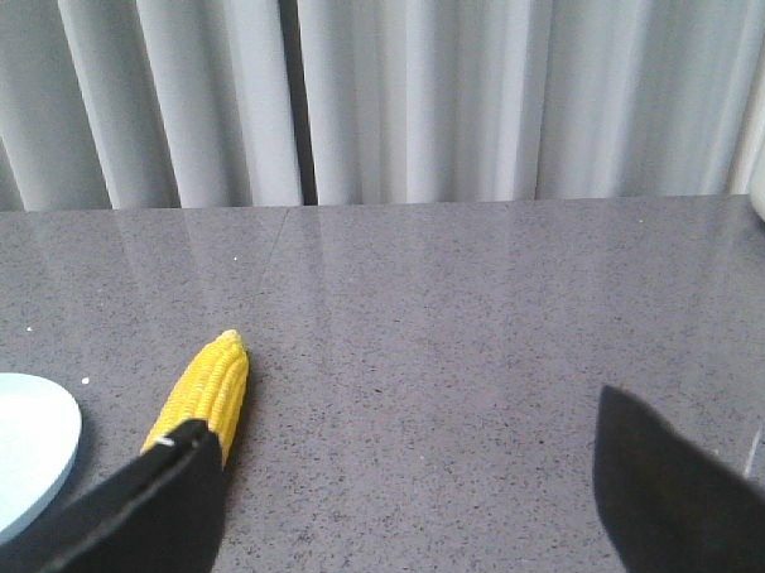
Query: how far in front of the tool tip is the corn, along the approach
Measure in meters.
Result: about 0.257 m
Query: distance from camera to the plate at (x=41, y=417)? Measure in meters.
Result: about 0.443 m
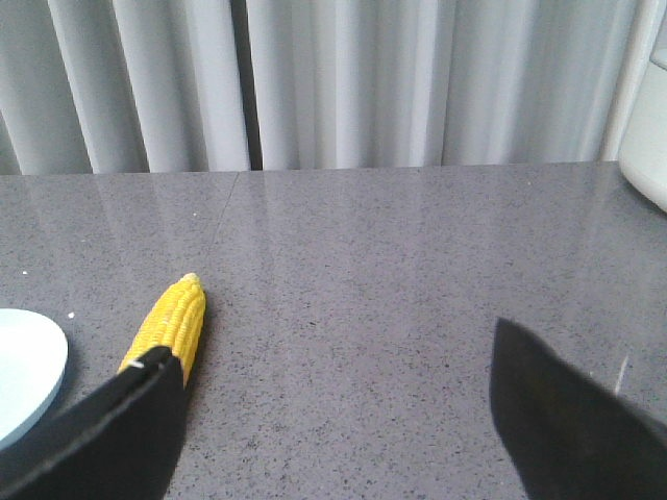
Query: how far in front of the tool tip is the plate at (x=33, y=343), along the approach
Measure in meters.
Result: about 0.286 m
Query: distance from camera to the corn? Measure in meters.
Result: about 0.408 m
